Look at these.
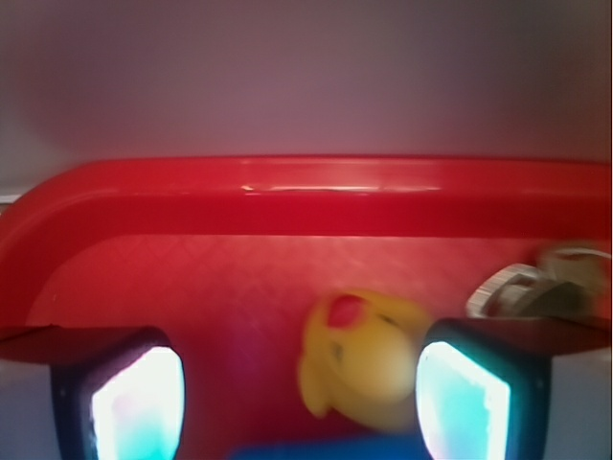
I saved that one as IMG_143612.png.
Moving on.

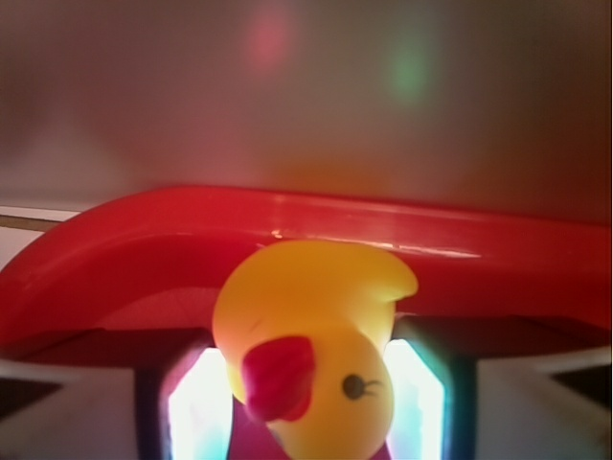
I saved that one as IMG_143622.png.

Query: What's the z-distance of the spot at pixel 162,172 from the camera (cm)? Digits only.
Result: 7
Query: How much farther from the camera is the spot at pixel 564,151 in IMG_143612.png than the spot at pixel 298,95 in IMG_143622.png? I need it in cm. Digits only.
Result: 3
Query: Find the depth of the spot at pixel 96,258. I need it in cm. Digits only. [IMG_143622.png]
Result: 7
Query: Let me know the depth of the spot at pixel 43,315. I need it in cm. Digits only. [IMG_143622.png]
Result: 7
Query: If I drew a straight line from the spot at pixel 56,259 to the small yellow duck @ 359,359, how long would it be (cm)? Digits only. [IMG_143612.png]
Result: 10
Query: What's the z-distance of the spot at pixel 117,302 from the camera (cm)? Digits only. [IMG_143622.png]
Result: 8
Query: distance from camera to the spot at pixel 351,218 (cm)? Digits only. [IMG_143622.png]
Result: 6
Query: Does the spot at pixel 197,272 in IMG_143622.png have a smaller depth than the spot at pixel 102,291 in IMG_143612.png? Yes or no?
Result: Yes.
